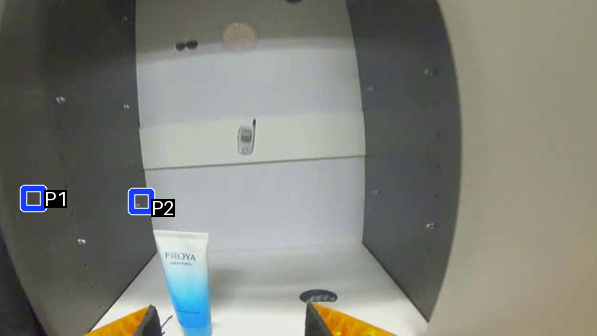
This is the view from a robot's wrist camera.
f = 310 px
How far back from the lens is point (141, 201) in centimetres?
42.3 cm
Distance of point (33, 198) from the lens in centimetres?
18.2 cm
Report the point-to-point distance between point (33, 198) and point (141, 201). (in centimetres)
24.4 cm
